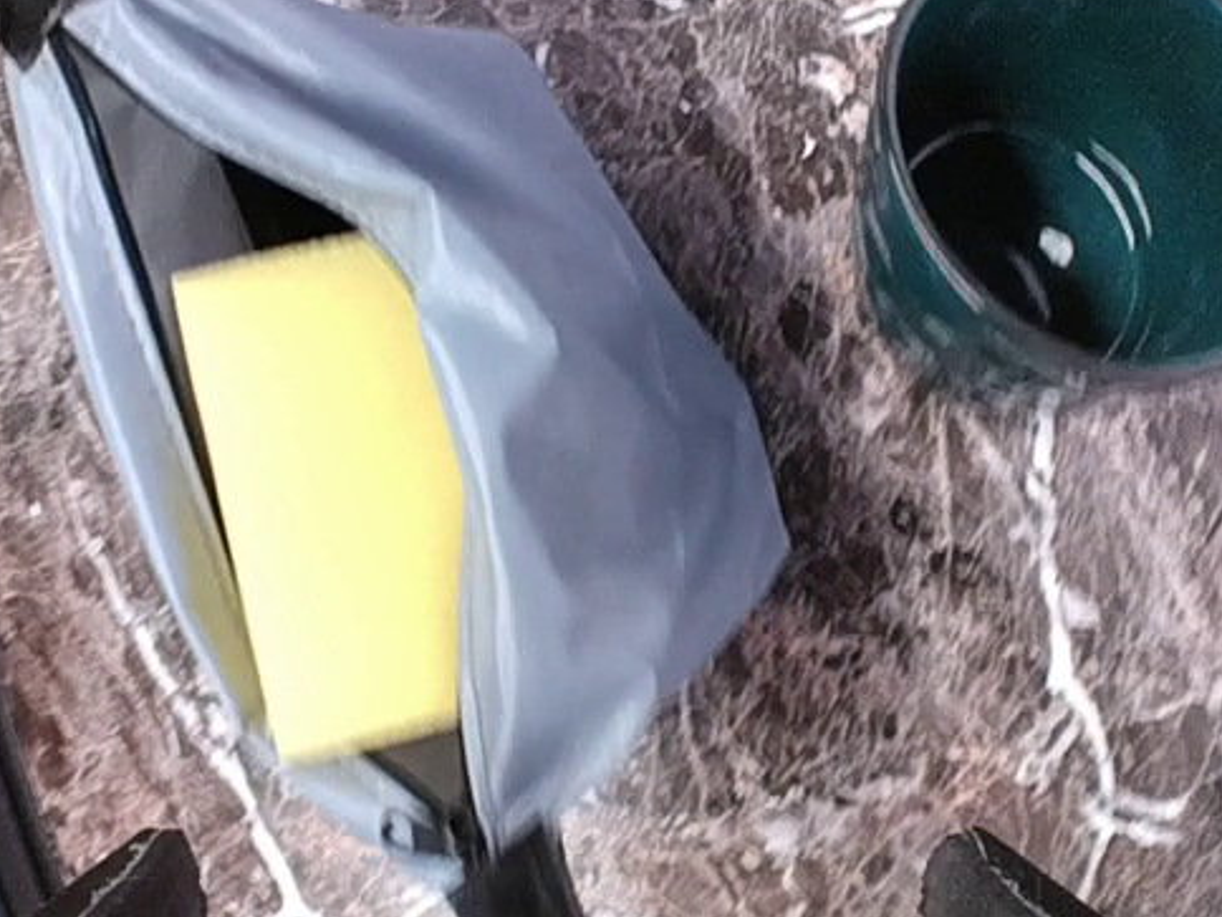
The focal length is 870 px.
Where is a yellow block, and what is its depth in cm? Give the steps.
Location: (339, 483)
Opposite edges: (285, 247), (396, 740)
Apparent size = √((396 − 285)² + (740 − 247)²) = 505 px
Physical size ≈ 8.5 cm
Distance from the camera = focal length × physical size / apparent size = 870 × 8.5 / 505 = 14.6 cm
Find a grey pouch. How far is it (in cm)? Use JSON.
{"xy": [205, 117], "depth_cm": 12.8}
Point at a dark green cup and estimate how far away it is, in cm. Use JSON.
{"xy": [1091, 188], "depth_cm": 18.6}
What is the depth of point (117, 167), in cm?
13.9
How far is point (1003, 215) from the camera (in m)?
0.197
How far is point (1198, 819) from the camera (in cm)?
17.7
